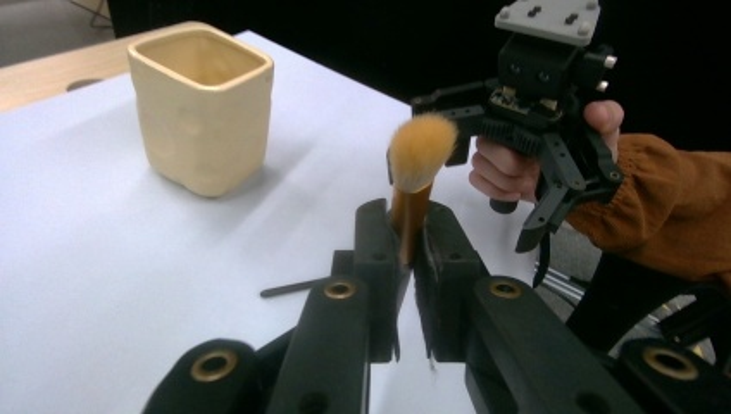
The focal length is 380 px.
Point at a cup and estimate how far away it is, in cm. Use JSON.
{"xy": [202, 73], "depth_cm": 32.9}
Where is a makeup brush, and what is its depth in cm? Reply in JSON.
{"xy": [424, 138], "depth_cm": 7.2}
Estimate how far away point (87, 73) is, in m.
0.437
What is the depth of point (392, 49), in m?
0.787
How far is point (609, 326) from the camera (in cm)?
46.2
